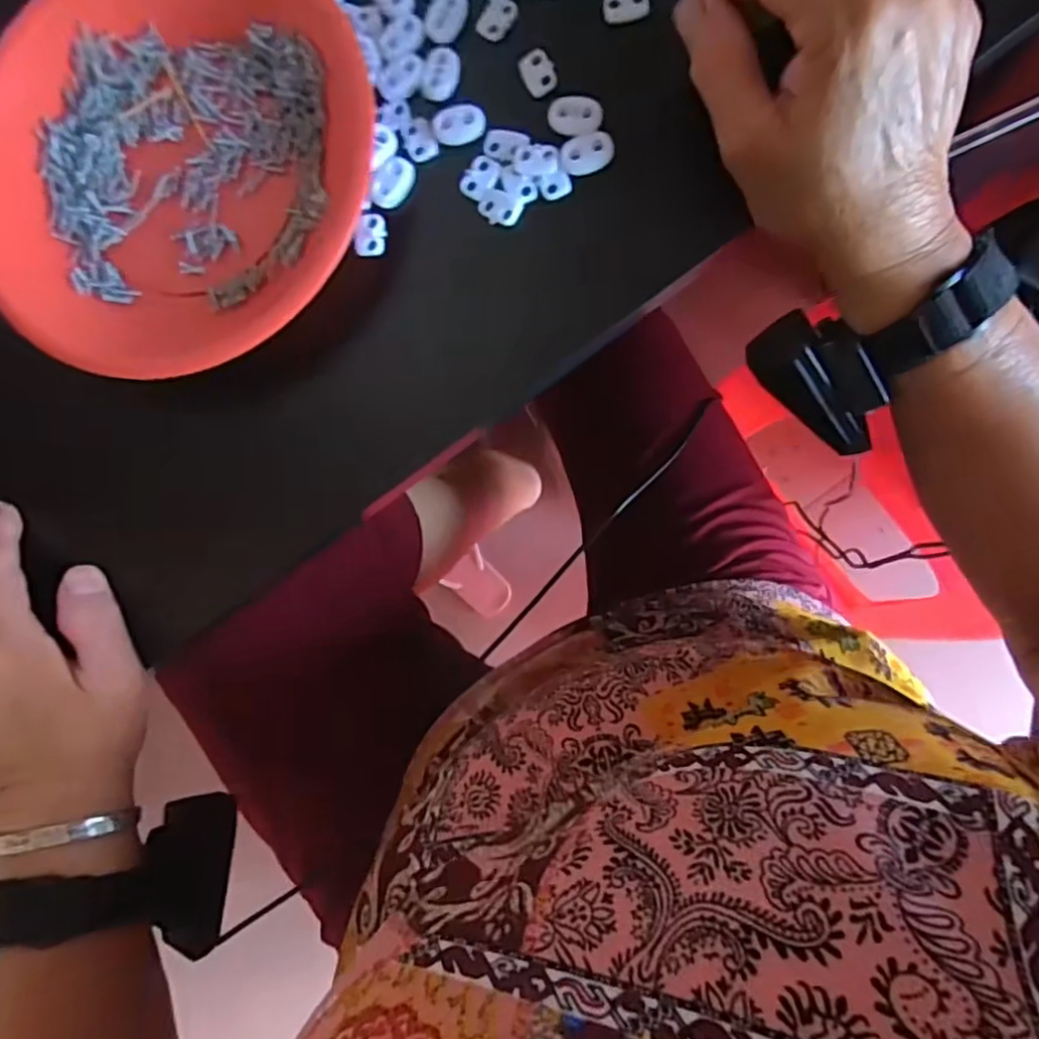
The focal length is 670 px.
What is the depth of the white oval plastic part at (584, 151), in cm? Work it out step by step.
Opposite edges: (560, 153), (614, 153)
Actual span ≈ 2.3 cm
Span in pixels = 614 - 560 = 54 px
Distance = focal length * actual span / span in pixels = 670 * 2.3 / 54 = 28.5 cm
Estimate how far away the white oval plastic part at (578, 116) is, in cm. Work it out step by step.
Opposite edges: (547, 115), (603, 115)
Actual span ≈ 2.4 cm
Span in pixels = 603 - 547 = 56 px
Distance = focal length * actual span / span in pixels = 670 * 2.4 / 56 = 28.7 cm
